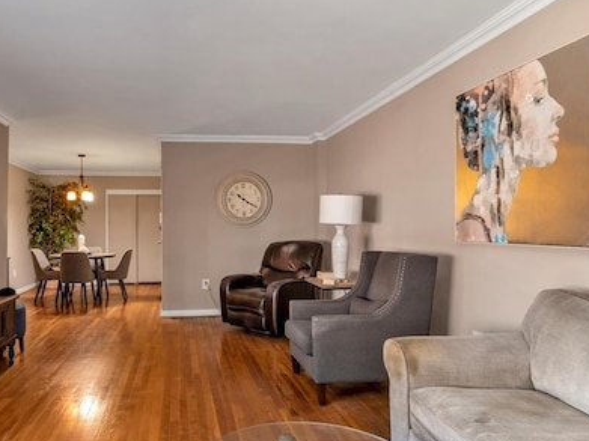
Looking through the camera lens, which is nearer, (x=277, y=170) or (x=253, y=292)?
(x=253, y=292)

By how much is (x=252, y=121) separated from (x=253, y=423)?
327cm

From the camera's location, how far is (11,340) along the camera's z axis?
3353 millimetres

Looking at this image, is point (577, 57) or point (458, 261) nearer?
point (577, 57)

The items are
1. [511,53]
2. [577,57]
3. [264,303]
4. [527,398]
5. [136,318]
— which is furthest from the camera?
[136,318]

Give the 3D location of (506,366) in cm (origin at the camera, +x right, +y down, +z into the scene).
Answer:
(89, 63, 210)

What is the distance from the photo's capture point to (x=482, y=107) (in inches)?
116

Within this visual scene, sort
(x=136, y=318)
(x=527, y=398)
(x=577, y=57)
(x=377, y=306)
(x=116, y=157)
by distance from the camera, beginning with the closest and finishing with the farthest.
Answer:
1. (x=527, y=398)
2. (x=577, y=57)
3. (x=377, y=306)
4. (x=136, y=318)
5. (x=116, y=157)

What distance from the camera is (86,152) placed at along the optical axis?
634cm

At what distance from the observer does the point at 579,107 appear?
234 cm

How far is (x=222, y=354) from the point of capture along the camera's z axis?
4.00 meters

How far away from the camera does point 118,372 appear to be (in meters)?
3.37

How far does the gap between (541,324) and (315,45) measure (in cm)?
203

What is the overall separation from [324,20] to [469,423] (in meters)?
2.14

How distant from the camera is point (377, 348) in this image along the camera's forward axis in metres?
3.01

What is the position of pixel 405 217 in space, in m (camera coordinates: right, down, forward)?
(0.88, -0.02, 3.92)

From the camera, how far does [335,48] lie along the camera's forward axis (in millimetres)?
3107

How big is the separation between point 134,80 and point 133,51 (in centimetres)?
58

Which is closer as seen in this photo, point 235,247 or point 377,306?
point 377,306

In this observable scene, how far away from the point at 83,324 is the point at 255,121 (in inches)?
121

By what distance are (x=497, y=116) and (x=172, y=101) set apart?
260 cm

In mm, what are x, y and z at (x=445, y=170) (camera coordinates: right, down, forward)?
(1005, -334, 3363)

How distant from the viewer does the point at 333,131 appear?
5457 mm
